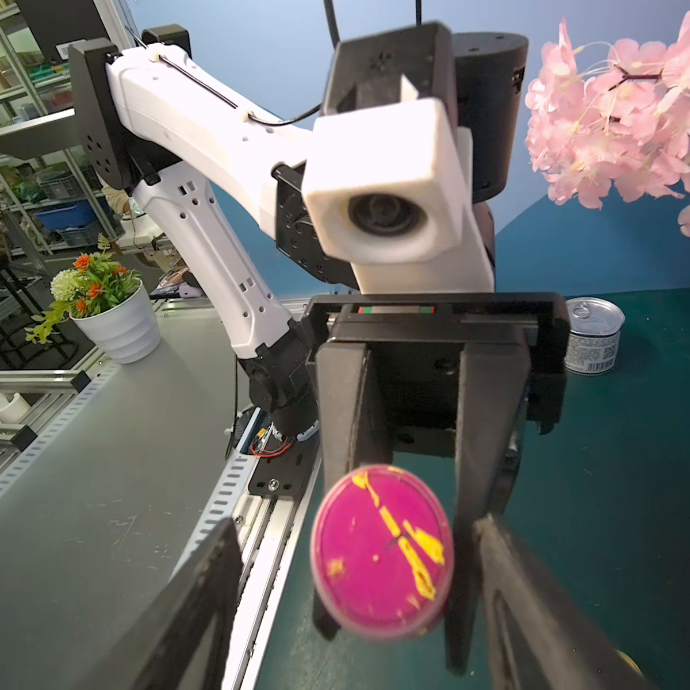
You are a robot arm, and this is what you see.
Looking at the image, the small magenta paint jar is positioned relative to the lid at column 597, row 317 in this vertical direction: down.
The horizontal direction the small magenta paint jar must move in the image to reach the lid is right.
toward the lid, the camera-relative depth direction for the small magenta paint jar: farther
